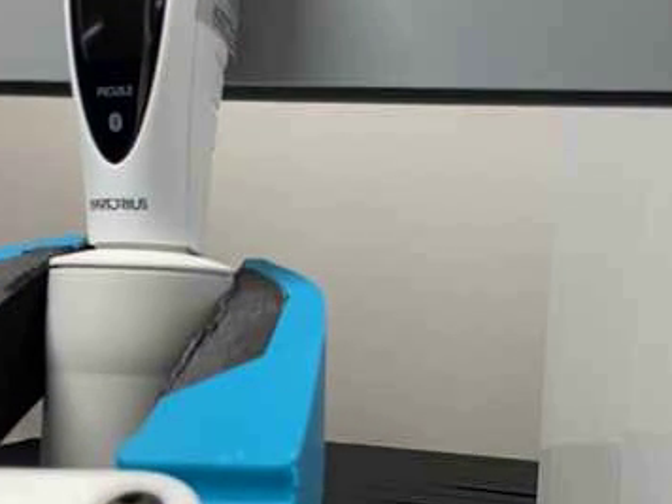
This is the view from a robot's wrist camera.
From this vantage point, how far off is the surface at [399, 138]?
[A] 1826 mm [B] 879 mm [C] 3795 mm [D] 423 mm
[B] 879 mm
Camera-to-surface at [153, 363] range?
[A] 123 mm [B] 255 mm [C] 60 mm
[A] 123 mm
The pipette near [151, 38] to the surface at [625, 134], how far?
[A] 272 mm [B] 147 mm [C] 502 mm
[A] 272 mm
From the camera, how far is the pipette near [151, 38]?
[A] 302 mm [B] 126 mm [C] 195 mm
[B] 126 mm
